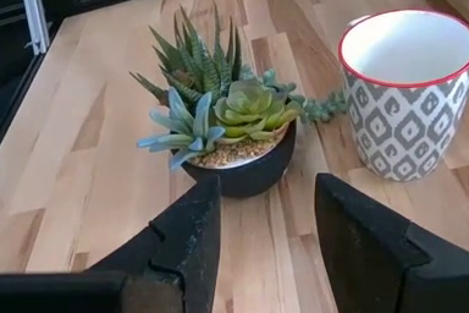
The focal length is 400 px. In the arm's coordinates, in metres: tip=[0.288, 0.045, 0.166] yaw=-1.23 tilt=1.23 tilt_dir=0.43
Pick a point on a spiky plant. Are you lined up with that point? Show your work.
Spiky plant: pixel (199, 69)
Going straight down, the gripper lands: below the picture
Offset right in the picture ≈ -0.054 m
Offset up in the picture ≈ 0.183 m
Picture right, in the arm's axes = (cos(yaw), sin(yaw)) = (cos(-1.23), sin(-1.23)) = (0.334, -0.942)
Picture up, in the arm's axes = (-sin(yaw), cos(yaw)) = (0.942, 0.334)
Move = offset right × picture right + offset up × picture up = -0.054 × (0.334, -0.942) + 0.183 × (0.942, 0.334) = (0.154, 0.112) m
Target = tip + move = (0.288, 0.045) + (0.154, 0.112) = (0.442, 0.157) m
Distance to move = √(0.154² + 0.112²) = 0.190 m
Lined up (within 0.02 m)? 0.190 ≥ 0.02, so no
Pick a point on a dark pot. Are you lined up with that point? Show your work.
Dark pot: pixel (248, 179)
Going straight down, the gripper lands: below the picture
Offset right in the picture ≈ -0.033 m
Offset up in the picture ≈ 0.123 m
Picture right, in the arm's axes = (cos(yaw), sin(yaw)) = (cos(-1.23), sin(-1.23)) = (0.334, -0.942)
Picture up, in the arm's axes = (-sin(yaw), cos(yaw)) = (0.942, 0.334)
Move = offset right × picture right + offset up × picture up = -0.033 × (0.334, -0.942) + 0.123 × (0.942, 0.334) = (0.105, 0.072) m
Target = tip + move = (0.288, 0.045) + (0.105, 0.072) = (0.393, 0.117) m
Distance to move = √(0.105² + 0.072²) = 0.127 m
Lined up (within 0.02 m)? 0.127 ≥ 0.02, so no
